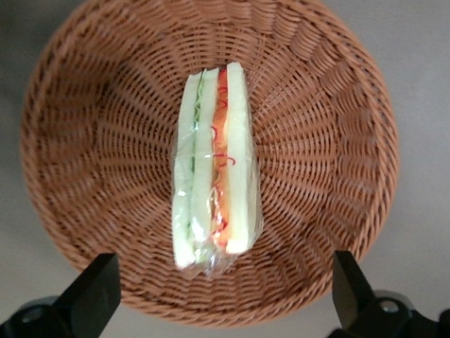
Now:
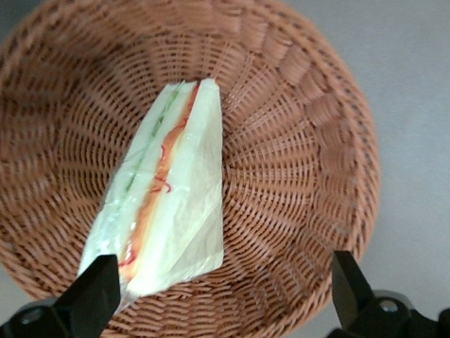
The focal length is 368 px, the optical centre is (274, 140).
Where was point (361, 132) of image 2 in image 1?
[375, 93]
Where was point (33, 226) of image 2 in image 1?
[86, 220]
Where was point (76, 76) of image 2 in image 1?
[105, 78]
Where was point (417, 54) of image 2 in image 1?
[418, 15]
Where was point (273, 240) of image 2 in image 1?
[304, 207]
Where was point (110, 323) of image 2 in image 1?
[164, 300]
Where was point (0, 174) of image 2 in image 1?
[52, 176]
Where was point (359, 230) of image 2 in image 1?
[384, 185]
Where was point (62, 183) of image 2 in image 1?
[105, 179]
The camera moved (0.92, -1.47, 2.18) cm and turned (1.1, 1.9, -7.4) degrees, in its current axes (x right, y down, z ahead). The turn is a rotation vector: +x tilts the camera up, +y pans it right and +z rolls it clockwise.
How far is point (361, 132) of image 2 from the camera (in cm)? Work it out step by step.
In image 1: (375, 93)
Lens distortion: small
Without the rotation = (375, 93) rotated by (-1.1, -1.9, 7.4) degrees = (367, 113)
Shift in y = 113 - 132 = -19 px
Pixels from centre = 113 - 140 = -27 px
Depth = (focal length * move down - pixels from centre * move ahead) / shift = (368 * (-1.47) - (-27) * 2.18) / (-19) = (-540.96 - (-58.86)) / (-19) = -482.1 / (-19) = 25.4 cm
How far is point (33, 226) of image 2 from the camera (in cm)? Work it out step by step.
In image 1: (86, 220)
Lens distortion: small
Without the rotation = (86, 220) rotated by (-1.1, -1.9, 7.4) degrees = (60, 203)
Shift in x = 60 - 33 = 27 px
Pixels from centre = 60 - 274 = -214 px
Depth = (focal length * move right - pixels from centre * move ahead) / shift = (368 * 0.92 - (-214) * 2.18) / 27 = (338.56 - (-466.52)) / 27 = 805.08 / 27 = 29.8 cm
